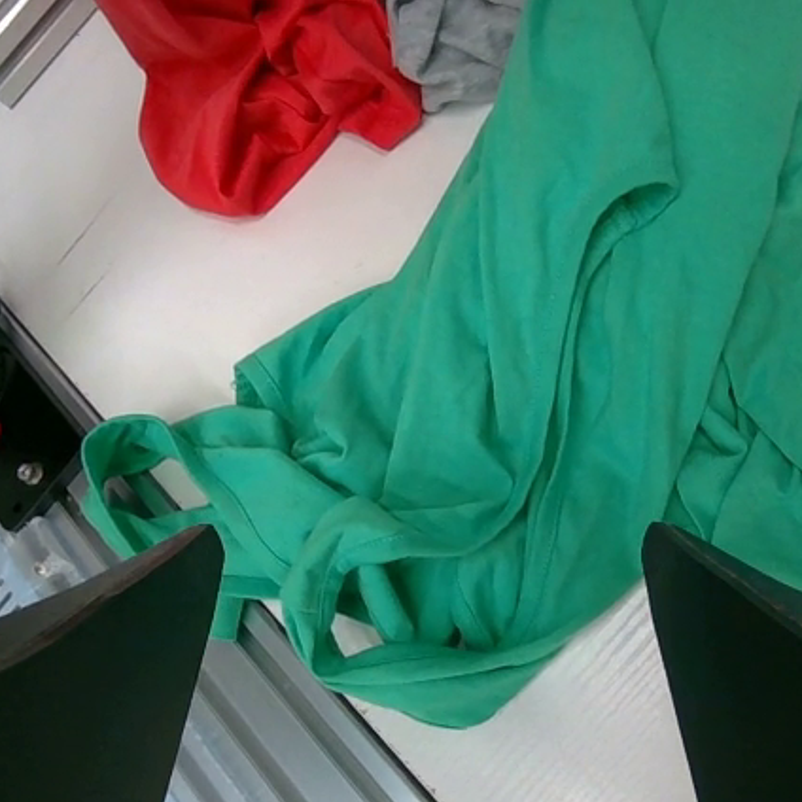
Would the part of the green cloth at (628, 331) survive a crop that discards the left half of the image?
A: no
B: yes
B
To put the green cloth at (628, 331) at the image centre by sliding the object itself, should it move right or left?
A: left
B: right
A
